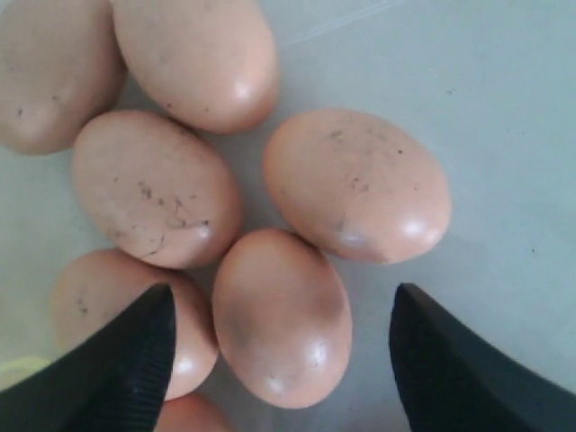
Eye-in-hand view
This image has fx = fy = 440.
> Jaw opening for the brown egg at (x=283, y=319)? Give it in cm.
4.1 centimetres
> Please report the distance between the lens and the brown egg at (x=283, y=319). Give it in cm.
12.4 centimetres
